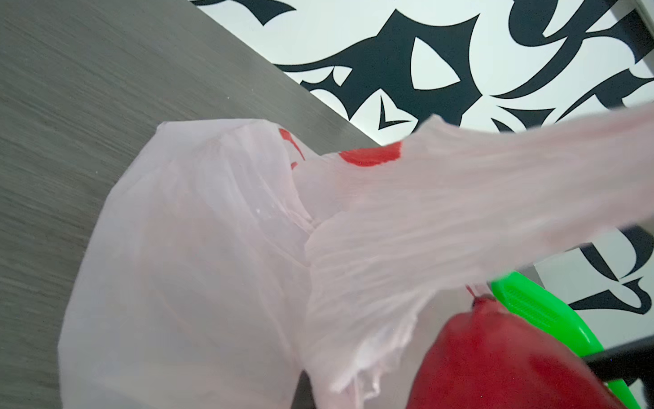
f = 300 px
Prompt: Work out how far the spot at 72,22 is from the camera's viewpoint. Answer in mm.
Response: 298

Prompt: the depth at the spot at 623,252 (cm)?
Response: 75.5

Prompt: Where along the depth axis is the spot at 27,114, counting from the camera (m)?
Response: 0.220

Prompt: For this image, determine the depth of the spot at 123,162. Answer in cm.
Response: 24.8

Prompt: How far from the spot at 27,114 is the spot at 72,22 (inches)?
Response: 5.4

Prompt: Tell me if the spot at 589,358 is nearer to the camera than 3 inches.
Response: No.

